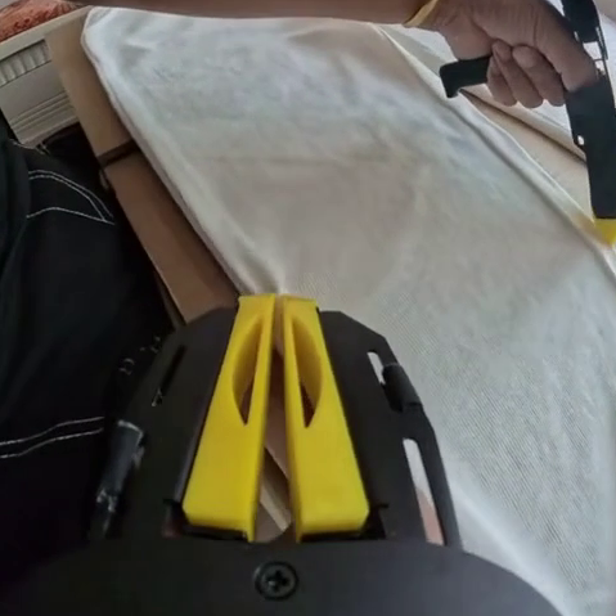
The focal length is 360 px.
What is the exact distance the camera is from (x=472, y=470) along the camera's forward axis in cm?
20.6

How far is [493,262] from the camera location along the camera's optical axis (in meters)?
0.273

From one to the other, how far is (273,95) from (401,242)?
0.229 m

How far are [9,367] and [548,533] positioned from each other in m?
0.376

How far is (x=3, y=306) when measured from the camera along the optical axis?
0.633 ft

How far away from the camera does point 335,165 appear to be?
1.021ft

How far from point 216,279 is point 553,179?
360mm

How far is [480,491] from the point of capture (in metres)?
0.200

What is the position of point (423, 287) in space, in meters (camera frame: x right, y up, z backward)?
(0.086, 0.015, -0.260)

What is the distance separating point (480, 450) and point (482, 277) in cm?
13.1

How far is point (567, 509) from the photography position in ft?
0.629

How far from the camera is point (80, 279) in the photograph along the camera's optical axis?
0.788 feet

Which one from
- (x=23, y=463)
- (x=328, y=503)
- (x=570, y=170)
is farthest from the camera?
(x=570, y=170)

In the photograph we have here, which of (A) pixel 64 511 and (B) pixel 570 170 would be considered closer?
(A) pixel 64 511

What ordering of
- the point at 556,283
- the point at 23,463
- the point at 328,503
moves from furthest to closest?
1. the point at 556,283
2. the point at 23,463
3. the point at 328,503

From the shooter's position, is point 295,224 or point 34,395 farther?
point 295,224

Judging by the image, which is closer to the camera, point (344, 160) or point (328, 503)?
point (328, 503)

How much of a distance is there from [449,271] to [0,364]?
1.072 ft

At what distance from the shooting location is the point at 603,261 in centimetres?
27.5

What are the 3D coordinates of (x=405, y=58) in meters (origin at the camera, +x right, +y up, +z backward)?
(0.128, 0.309, -0.381)

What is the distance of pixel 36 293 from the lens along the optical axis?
0.214m

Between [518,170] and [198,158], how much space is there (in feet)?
1.046

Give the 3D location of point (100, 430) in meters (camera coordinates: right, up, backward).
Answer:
(-0.136, -0.082, -0.207)
